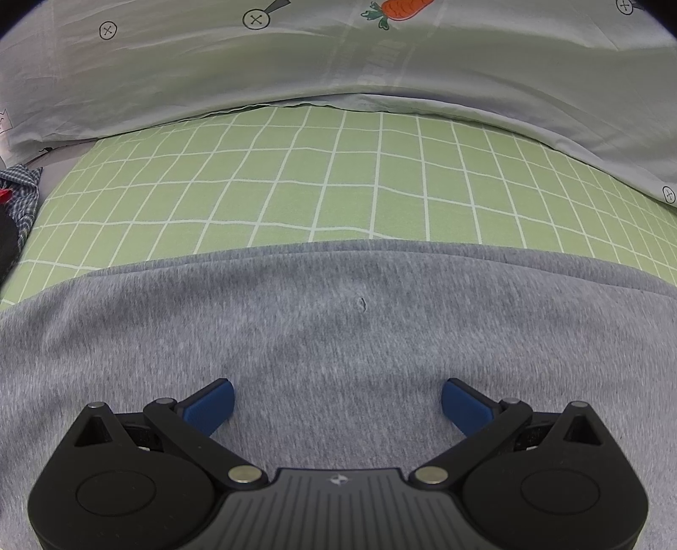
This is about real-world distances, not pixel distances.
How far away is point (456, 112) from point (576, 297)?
23.1cm

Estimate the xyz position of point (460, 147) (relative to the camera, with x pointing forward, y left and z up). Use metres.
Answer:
(0.256, -0.116, 0.154)

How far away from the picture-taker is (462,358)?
6.05 inches

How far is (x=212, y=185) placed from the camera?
0.224m

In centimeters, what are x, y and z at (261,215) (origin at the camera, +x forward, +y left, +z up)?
(20.6, 5.2, 6.5)

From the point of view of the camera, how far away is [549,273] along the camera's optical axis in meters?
0.170

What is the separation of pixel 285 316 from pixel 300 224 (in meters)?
0.071

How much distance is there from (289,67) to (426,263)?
0.258 meters

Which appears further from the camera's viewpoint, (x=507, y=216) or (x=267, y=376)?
(x=507, y=216)

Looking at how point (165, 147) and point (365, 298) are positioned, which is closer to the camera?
point (365, 298)

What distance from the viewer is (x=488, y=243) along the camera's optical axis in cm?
19.8

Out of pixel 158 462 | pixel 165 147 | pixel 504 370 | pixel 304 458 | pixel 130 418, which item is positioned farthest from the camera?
pixel 165 147

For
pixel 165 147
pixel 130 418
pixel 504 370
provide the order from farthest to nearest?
pixel 165 147, pixel 504 370, pixel 130 418

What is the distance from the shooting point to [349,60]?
24.8cm

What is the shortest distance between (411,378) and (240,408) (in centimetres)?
8.4

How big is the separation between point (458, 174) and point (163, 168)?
10.41 inches

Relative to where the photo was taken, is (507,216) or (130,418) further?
(507,216)

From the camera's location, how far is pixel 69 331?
14.1 cm

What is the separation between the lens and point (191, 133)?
0.883ft

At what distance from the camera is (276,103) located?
11.39 inches

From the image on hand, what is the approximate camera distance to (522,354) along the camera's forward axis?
0.153m

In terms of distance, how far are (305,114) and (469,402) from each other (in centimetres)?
29.9

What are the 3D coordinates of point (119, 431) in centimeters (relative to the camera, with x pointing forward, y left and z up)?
(6.9, 6.2, -3.4)
